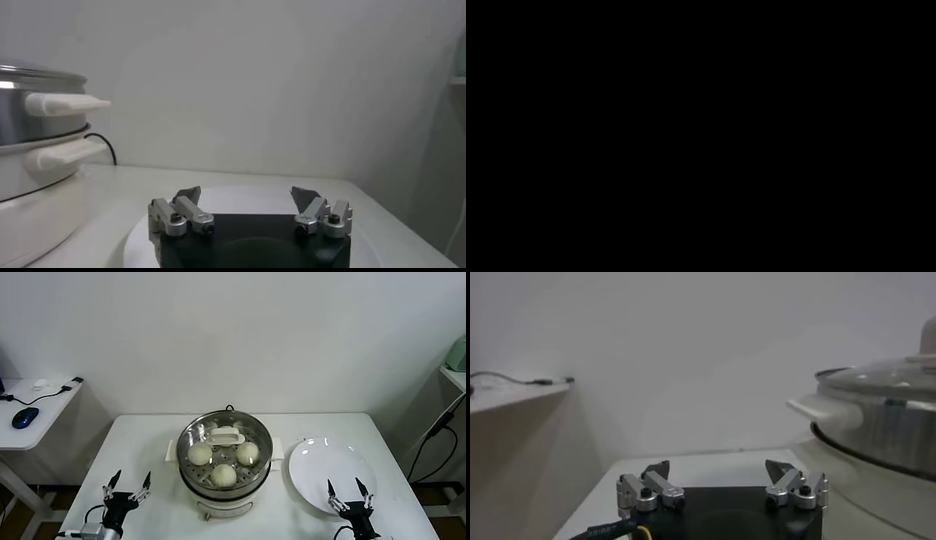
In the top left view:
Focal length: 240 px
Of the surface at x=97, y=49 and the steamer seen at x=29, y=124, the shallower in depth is the steamer seen at x=29, y=124.
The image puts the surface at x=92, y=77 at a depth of 24.0 inches.
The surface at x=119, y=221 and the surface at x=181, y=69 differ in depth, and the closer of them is the surface at x=119, y=221.
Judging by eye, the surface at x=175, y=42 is 23.1 inches from the camera.
